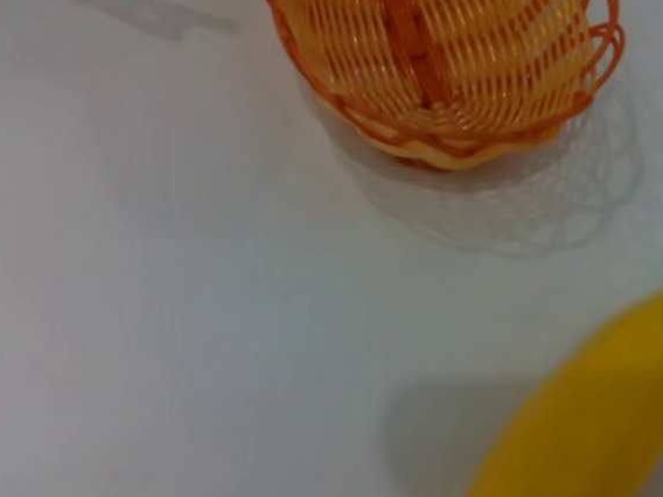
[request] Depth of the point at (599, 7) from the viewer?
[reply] Approximately 30.5 centimetres.
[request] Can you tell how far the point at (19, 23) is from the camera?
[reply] Approximately 29.7 centimetres.
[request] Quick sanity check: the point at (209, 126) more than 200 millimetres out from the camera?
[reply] Yes.
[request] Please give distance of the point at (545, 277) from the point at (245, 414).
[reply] Approximately 11.0 centimetres.
